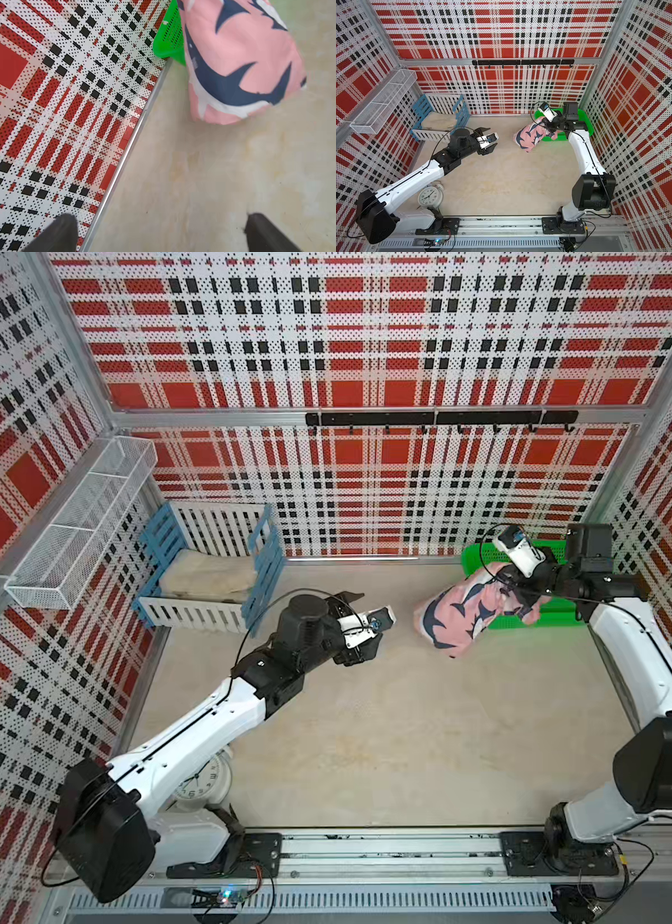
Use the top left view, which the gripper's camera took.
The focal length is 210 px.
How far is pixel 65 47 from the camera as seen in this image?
0.49 m

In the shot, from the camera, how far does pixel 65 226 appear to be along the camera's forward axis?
8.8 centimetres

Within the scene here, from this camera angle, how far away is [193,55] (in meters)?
0.26

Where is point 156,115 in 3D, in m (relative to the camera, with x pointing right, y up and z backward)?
(-0.033, 0.028, -0.580)

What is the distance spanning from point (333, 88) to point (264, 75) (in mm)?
171

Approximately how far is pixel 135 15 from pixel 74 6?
0.587ft

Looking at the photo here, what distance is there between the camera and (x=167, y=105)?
0.57m

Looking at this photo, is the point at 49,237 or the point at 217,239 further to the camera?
the point at 217,239

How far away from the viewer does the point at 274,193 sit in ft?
1.08

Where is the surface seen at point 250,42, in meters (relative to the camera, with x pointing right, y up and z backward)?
(0.091, 0.087, -0.233)

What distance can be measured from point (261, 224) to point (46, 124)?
1.699 ft

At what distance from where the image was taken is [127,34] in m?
0.59

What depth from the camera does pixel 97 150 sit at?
0.59m

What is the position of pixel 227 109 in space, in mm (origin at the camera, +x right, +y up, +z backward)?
(70, 20, -257)

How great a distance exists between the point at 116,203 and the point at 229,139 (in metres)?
0.31

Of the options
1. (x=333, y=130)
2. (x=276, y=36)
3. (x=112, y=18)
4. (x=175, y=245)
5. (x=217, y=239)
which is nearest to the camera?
(x=276, y=36)

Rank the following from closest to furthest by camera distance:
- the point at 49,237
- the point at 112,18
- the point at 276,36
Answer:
the point at 49,237 → the point at 276,36 → the point at 112,18

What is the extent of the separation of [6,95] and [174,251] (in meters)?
0.44

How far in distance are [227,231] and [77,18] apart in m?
0.53

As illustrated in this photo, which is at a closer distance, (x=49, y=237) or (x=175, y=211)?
(x=49, y=237)

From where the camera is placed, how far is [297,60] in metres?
0.26

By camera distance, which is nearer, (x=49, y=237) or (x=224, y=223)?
(x=49, y=237)

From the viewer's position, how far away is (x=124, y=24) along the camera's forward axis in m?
0.58
